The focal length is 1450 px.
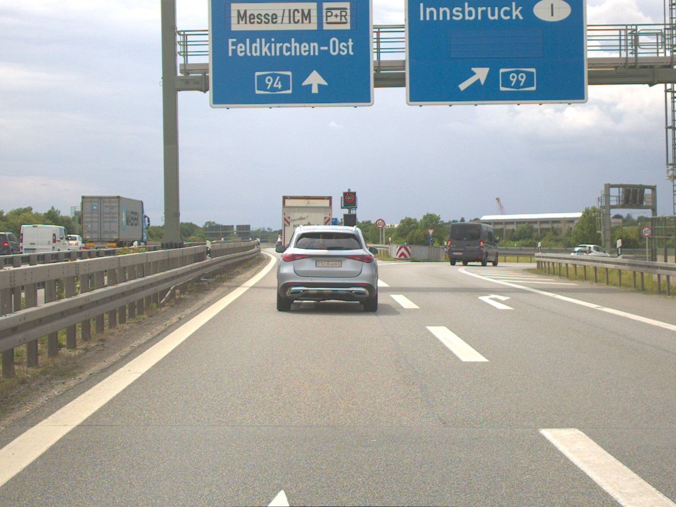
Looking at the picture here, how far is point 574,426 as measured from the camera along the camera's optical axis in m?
11.3

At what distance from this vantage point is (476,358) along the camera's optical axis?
1746 cm

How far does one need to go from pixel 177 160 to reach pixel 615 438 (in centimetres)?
3266

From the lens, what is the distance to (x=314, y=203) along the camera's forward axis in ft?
208

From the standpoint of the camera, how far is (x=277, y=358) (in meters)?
17.2

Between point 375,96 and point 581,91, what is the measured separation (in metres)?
6.04

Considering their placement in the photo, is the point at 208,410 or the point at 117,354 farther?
the point at 117,354

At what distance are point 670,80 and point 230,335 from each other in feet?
82.9

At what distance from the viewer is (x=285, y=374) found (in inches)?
601

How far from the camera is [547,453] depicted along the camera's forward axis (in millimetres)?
9900

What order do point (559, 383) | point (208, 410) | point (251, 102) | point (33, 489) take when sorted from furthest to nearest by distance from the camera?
1. point (251, 102)
2. point (559, 383)
3. point (208, 410)
4. point (33, 489)

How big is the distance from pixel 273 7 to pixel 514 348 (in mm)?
24935

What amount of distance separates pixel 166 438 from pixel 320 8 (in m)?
32.6

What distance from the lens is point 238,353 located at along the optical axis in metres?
17.8

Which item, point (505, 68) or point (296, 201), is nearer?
point (505, 68)

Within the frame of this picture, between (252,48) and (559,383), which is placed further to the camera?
(252,48)

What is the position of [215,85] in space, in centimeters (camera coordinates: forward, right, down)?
(4233, -358, -487)

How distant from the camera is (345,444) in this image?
33.5 feet

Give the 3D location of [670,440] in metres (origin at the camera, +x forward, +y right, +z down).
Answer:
(10.57, 2.42, 1.35)

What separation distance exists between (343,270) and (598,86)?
743 inches

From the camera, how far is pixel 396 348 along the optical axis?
18.8 meters

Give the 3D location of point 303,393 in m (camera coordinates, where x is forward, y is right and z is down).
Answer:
(13.48, -0.32, 1.29)

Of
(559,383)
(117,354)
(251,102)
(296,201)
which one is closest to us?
(559,383)
